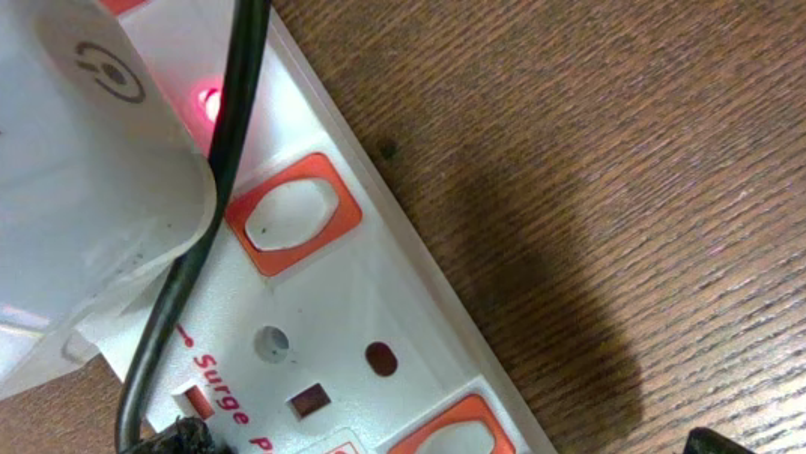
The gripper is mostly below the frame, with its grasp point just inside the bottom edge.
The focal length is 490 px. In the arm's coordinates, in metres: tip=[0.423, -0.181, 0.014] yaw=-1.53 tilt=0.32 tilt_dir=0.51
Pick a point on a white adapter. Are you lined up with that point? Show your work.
White adapter: at (65, 166)
Spot straight below the gripper: (450, 448)
Offset right in the picture ≈ -0.042 m
Offset up in the picture ≈ 0.052 m
Picture right, in the arm's axes = (cos(yaw), sin(yaw)) = (cos(-1.53), sin(-1.53)) = (0.041, -0.999)
Picture up, in the arm's axes = (-sin(yaw), cos(yaw)) = (0.999, 0.041)
Move = offset right · picture right + offset up · picture up = -0.042 · (0.041, -0.999) + 0.052 · (0.999, 0.041) = (0.050, 0.044) m
New position = tip + move = (0.423, -0.181) + (0.050, 0.044) = (0.473, -0.137) m
Distance to move = √(0.050² + 0.044²) = 0.067 m
Lined up (within 0.02 m)? 0.067 ≥ 0.02, so no
